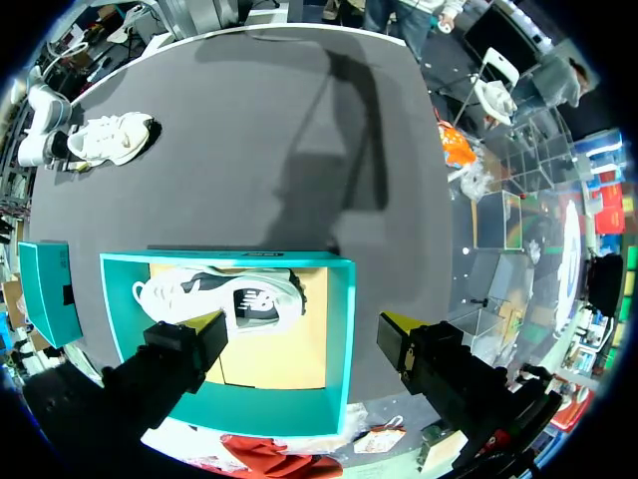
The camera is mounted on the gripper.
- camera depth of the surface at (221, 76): 14 in
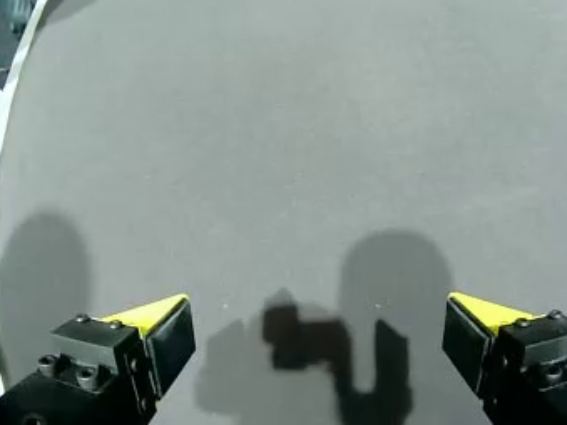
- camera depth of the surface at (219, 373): 9 in
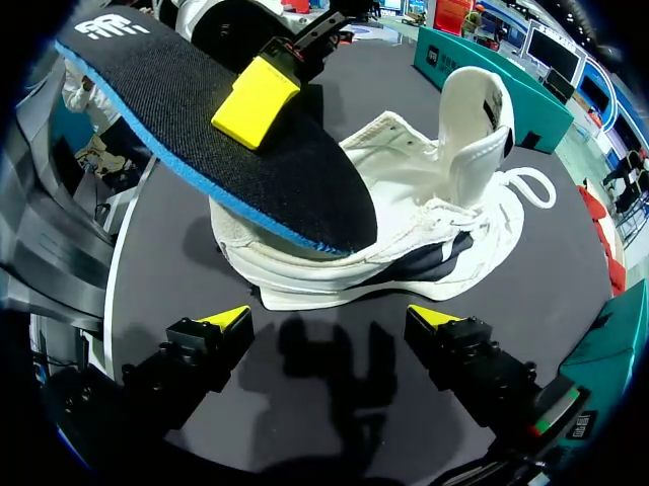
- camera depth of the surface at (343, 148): 5 in
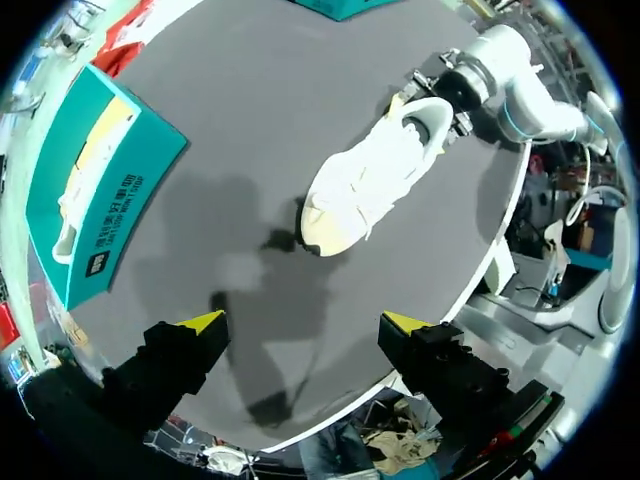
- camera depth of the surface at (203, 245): 12 in
